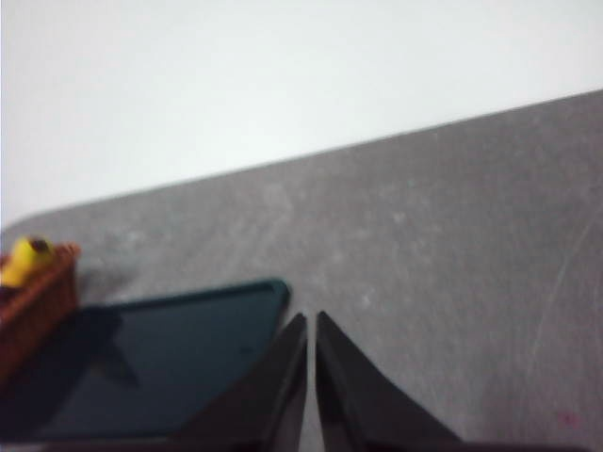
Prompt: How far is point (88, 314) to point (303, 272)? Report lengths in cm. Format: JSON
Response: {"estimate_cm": 25.1}

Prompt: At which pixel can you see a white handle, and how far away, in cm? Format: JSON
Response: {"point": null, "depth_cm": null}

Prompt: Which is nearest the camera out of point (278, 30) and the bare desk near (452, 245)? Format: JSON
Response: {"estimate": "bare desk near (452, 245)"}

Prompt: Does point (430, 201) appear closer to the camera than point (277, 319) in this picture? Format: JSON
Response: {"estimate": false}

